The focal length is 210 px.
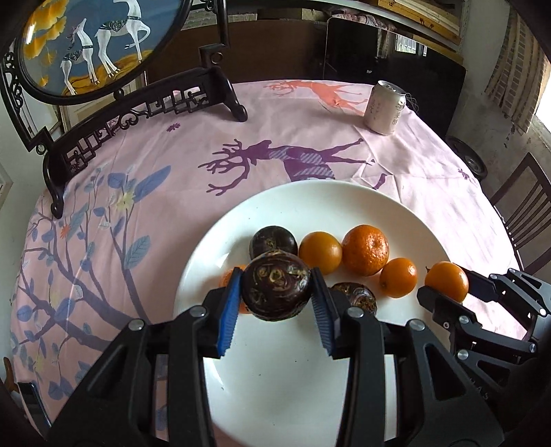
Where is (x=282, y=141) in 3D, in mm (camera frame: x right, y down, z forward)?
(10, -111, 292)

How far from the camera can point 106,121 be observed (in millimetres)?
239

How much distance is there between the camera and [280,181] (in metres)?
0.243

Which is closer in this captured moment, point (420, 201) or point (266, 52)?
point (420, 201)

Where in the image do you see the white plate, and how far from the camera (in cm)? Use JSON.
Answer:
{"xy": [293, 395], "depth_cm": 12.1}

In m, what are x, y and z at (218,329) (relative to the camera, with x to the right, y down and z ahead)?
(-0.021, 0.042, 0.069)

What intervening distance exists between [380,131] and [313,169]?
17.9 centimetres

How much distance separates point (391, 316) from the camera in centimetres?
15.7

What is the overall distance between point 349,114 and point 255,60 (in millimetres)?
694

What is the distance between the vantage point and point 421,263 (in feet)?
0.574

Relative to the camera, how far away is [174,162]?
0.263 m

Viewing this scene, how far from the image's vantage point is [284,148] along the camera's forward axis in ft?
0.923

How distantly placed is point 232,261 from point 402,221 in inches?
6.74

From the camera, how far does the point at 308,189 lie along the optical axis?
0.202 meters

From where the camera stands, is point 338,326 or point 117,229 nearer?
point 338,326

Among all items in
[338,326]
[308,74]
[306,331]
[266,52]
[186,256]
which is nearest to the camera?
[338,326]

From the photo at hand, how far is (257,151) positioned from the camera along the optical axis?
0.277 meters

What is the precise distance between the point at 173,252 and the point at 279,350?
0.437 ft
